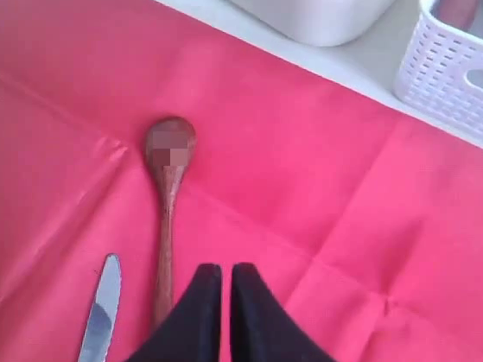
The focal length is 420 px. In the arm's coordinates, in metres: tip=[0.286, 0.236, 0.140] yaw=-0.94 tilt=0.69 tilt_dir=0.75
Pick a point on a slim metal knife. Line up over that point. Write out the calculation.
Slim metal knife: pixel (98, 335)
Where the gripper would land: (244, 308)
Offset right in the image ≈ -0.091 m
Offset up in the image ≈ -0.016 m
Image right, in the arm's axes = (cos(yaw), sin(yaw)) = (cos(-0.94), sin(-0.94)) = (0.590, -0.808)
Image up, in the arm's axes = (-sin(yaw), cos(yaw)) = (0.808, 0.590)
Move = offset right * image right + offset up * image up = -0.091 * (0.590, -0.808) + (-0.016) * (0.808, 0.590) = (-0.067, 0.064) m
New position = tip + move = (0.286, 0.236) + (-0.067, 0.064) = (0.219, 0.300) m
Length of the move = sqrt((-0.067)^2 + 0.064^2) = 0.093 m
Lined up before moving (within 0.02 m)? 0.093 >= 0.02, so no
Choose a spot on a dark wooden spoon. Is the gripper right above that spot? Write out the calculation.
Dark wooden spoon: pixel (170, 141)
Where the gripper would land: (244, 308)
Offset right in the image ≈ -0.054 m
Offset up in the image ≈ 0.115 m
Image right, in the arm's axes = (cos(yaw), sin(yaw)) = (cos(-0.94), sin(-0.94)) = (0.590, -0.808)
Image up, in the arm's axes = (-sin(yaw), cos(yaw)) = (0.808, 0.590)
Move = offset right * image right + offset up * image up = -0.054 * (0.590, -0.808) + 0.115 * (0.808, 0.590) = (0.061, 0.111) m
New position = tip + move = (0.286, 0.236) + (0.061, 0.111) = (0.347, 0.347) m
Length of the move = sqrt(0.061^2 + 0.111^2) = 0.127 m
Lined up (within 0.02 m)? 0.127 >= 0.02, so no
